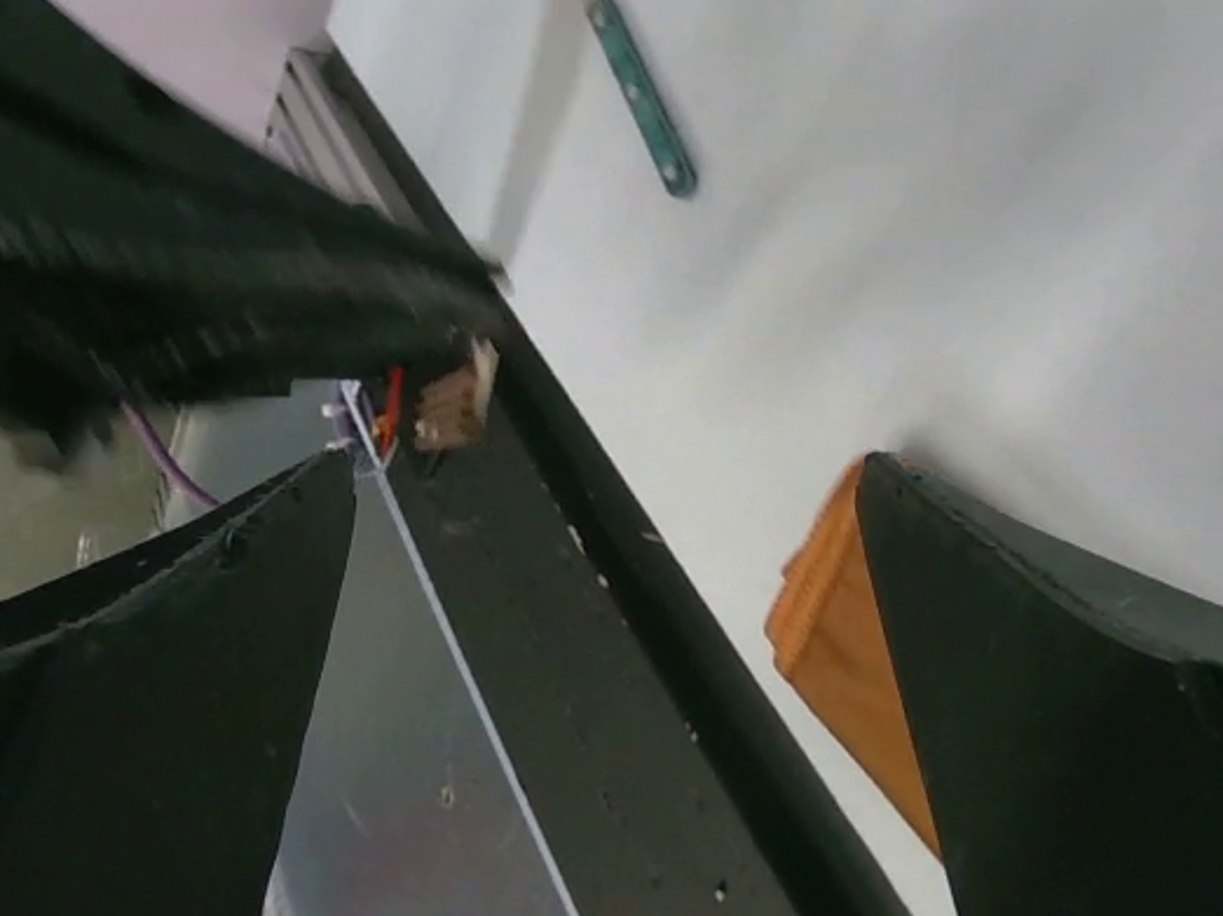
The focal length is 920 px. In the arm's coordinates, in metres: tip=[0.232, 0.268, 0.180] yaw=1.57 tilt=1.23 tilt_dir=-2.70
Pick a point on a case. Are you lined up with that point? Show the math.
Case: pixel (849, 647)
Spot straight below the gripper: (1067, 466)
Gap right in the picture ≈ -0.063 m
Gap up in the picture ≈ -0.055 m
Picture right, in the arm's axes = (cos(yaw), sin(yaw)) = (cos(1.57), sin(1.57)) = (0.001, 1.000)
Picture up, in the arm's axes = (-sin(yaw), cos(yaw)) = (-1.000, 0.001)
Move = gap right * picture right + gap up * picture up = -0.063 * (0.001, 1.000) + (-0.055) * (-1.000, 0.001) = (0.055, -0.063) m
Goal = tip + move = (0.232, 0.268) + (0.055, -0.063) = (0.287, 0.205) m
Length of the move = sqrt(0.055^2 + (-0.063)^2) = 0.084 m
Lined up (within 0.02 m)? 0.084 >= 0.02, so no
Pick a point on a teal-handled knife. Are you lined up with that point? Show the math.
Teal-handled knife: pixel (626, 50)
Spot straight below the gripper: (1067, 466)
Gap right in the picture ≈ -0.174 m
Gap up in the picture ≈ 0.185 m
Picture right, in the arm's axes = (cos(yaw), sin(yaw)) = (cos(1.57), sin(1.57)) = (0.001, 1.000)
Picture up, in the arm's axes = (-sin(yaw), cos(yaw)) = (-1.000, 0.001)
Move = gap right * picture right + gap up * picture up = -0.174 * (0.001, 1.000) + 0.185 * (-1.000, 0.001) = (-0.185, -0.174) m
Goal = tip + move = (0.232, 0.268) + (-0.185, -0.174) = (0.047, 0.094) m
Length of the move = sqrt((-0.185)^2 + (-0.174)^2) = 0.254 m
Lined up (within 0.02 m)? 0.254 >= 0.02, so no
